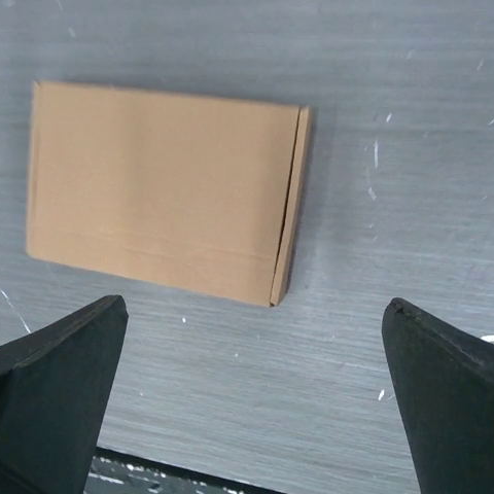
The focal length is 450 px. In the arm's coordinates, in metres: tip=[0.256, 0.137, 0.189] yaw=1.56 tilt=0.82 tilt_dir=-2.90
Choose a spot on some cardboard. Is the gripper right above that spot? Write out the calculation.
Cardboard: pixel (166, 172)
Going straight down, the gripper lands at: (317, 257)
Offset right in the picture ≈ -0.100 m
Offset up in the picture ≈ 0.060 m
Picture right, in the arm's axes = (cos(yaw), sin(yaw)) = (cos(1.56), sin(1.56)) = (0.011, 1.000)
Picture up, in the arm's axes = (-sin(yaw), cos(yaw)) = (-1.000, 0.011)
Move = offset right × picture right + offset up × picture up = -0.100 × (0.011, 1.000) + 0.060 × (-1.000, 0.011) = (-0.061, -0.099) m
Goal = tip + move = (0.256, 0.137) + (-0.061, -0.099) = (0.195, 0.038) m
Length of the move = √((-0.061)² + (-0.099)²) = 0.116 m
Lined up (within 0.02 m)? 0.116 ≥ 0.02, so no
